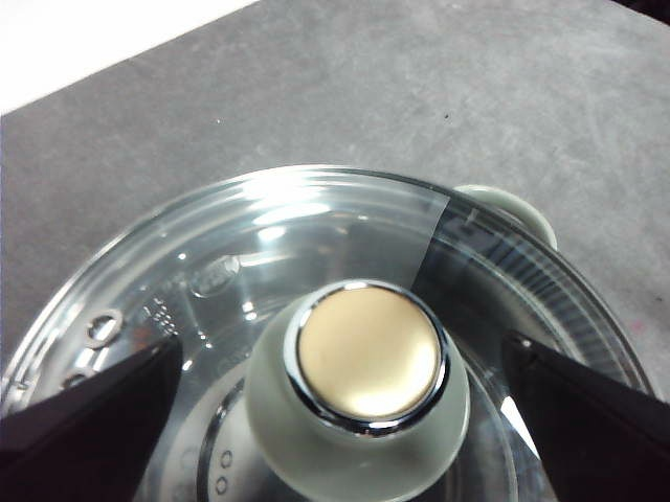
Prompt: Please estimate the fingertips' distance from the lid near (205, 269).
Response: 112 mm

